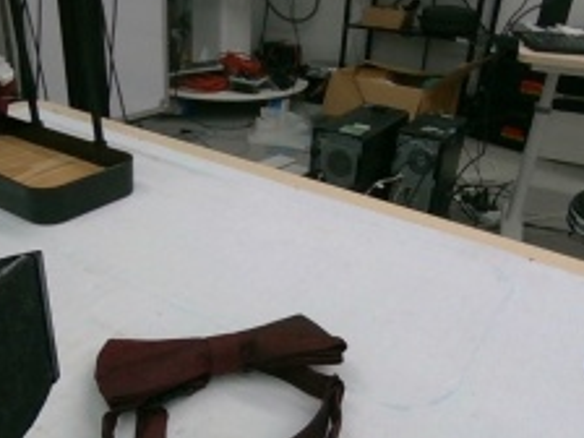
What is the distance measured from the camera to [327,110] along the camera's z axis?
2.82 metres

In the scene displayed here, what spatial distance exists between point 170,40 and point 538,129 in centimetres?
193.7

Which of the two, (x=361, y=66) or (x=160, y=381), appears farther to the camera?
(x=361, y=66)

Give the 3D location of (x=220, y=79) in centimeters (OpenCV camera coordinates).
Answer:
(-38.4, -73.4, 301.8)

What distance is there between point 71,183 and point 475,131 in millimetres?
2646

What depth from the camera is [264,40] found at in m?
3.58

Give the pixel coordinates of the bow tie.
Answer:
(220, 358)

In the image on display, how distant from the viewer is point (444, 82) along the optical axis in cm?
255.7

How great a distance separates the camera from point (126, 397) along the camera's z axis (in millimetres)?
235

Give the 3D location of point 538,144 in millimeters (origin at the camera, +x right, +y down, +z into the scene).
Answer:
(729, -219, 1737)

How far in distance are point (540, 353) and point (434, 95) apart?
2381 millimetres

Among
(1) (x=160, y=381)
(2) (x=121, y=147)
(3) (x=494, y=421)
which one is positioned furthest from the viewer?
(2) (x=121, y=147)

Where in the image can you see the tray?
(27, 173)

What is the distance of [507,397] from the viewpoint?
28.2 centimetres

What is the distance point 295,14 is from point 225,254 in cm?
334.1

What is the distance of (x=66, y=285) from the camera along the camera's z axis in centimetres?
34.2

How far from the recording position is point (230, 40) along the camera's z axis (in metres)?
3.15

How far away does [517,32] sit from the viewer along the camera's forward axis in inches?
60.97

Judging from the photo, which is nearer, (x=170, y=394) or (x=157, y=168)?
(x=170, y=394)
